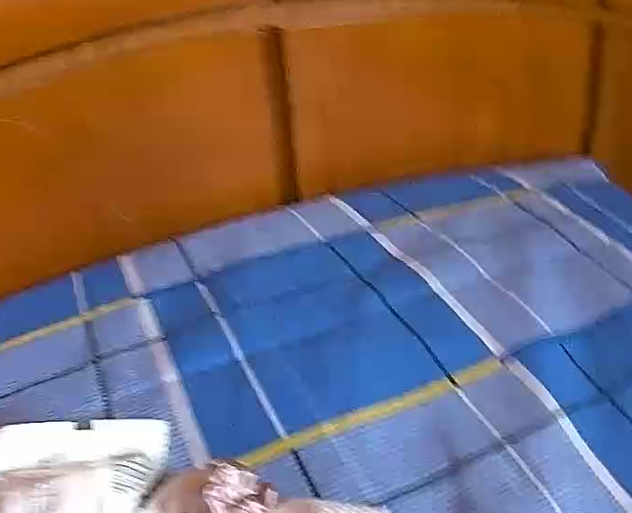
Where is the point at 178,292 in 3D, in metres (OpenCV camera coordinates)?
(-0.090, 0.023, 0.365)

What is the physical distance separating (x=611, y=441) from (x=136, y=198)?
0.365 metres

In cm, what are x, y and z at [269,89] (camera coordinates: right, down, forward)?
(-3.3, -13.5, 43.8)

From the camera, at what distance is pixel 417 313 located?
0.338 m

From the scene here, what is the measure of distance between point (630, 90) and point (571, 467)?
0.563m

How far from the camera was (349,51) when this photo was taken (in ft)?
1.484

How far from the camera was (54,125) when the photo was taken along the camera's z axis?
1.223 ft

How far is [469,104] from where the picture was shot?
527 millimetres

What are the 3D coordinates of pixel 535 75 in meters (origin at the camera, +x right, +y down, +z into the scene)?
(0.228, -0.201, 0.545)

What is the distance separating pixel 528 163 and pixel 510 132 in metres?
0.039

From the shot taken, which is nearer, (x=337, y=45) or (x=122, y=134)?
(x=122, y=134)

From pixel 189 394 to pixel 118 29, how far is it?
0.262m

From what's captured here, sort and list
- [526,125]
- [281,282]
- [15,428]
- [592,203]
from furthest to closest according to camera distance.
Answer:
[526,125] → [592,203] → [281,282] → [15,428]

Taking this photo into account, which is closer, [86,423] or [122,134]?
[86,423]

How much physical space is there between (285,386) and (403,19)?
13.27 inches

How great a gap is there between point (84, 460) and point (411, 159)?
409 millimetres

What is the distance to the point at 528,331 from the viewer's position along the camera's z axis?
12.75 inches

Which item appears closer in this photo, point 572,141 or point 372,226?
point 372,226

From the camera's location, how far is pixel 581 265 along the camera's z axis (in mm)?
386

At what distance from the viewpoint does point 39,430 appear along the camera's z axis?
21.0cm

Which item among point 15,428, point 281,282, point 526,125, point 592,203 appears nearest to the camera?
point 15,428

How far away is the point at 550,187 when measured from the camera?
498 millimetres

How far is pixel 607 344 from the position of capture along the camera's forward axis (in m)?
0.314
